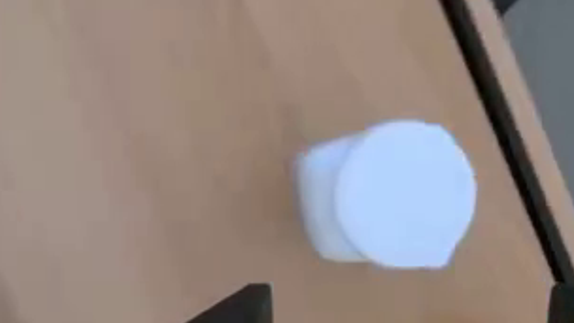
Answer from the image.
**Nearer to camera: the spot at <452, 186>, or the spot at <121, 131>?
(1) the spot at <452, 186> (2) the spot at <121, 131>**
(1)

**What distance separates the spot at <405, 297> from the white bottle located at <393, 197>?
(1) 18 cm (2) 10 cm (3) 34 cm (4) 62 cm**
(2)

**What's the 3D distance the spot at <121, 131> to the spot at <452, 186>?
(1) 13 cm (2) 37 cm (3) 22 cm**
(1)

**How far does the camera sit from the white bottle located at <393, 197>?
(1) 2 cm (2) 4 cm (3) 16 cm (4) 8 cm**
(3)

**For my depth test, please say which of the spot at <437, 235> and the spot at <235, 269> is the farther object.
(1) the spot at <437, 235> (2) the spot at <235, 269>**
(2)

**What's the range from the camera to the spot at <342, 289>?
(1) 237 cm (2) 52 cm (3) 111 cm (4) 24 cm**
(4)

**Is the spot at <405, 297> nearer than 50 cm to the camera or not?
(1) Yes (2) No**
(1)

**Compute the depth of the spot at <348, 34> in camera coordinates.
(1) 25 cm (2) 35 cm**
(1)

